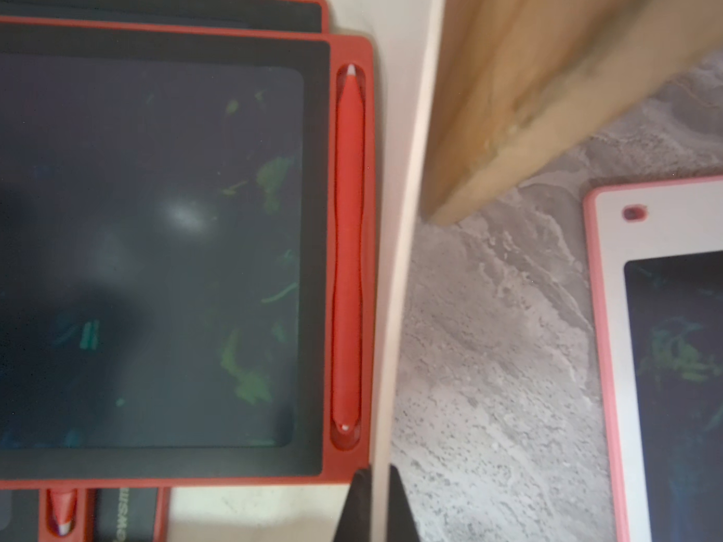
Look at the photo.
Q1. Which side edge of the image is the writing tablet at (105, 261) close to, right or left?
A1. Left

Q2. If the photo were rotated 360 degrees, which side would the writing tablet end up on, right or left?
A2. Left

